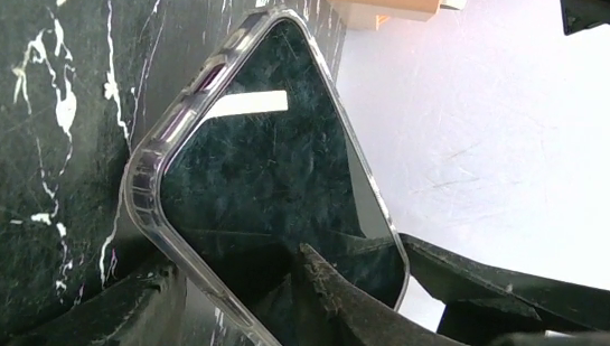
Prompt: Is the surface at column 247, row 308 more distant from the camera than 9 centimeters? Answer yes or no.
Response: Yes

Prompt: I want to know how far the surface at column 64, row 221 is from the camera. In cm, please.
Response: 8.6 centimeters

Prompt: Range to the surface at column 527, row 137 in cm?
Response: 75.0 centimeters

Prompt: Where along the depth axis is the surface at column 596, row 283, counting from the camera in cm?
Response: 78.7 centimeters

Prompt: Check which of the surface at column 456, row 280 and the surface at column 72, row 197 is farther from the camera.
Response: The surface at column 456, row 280

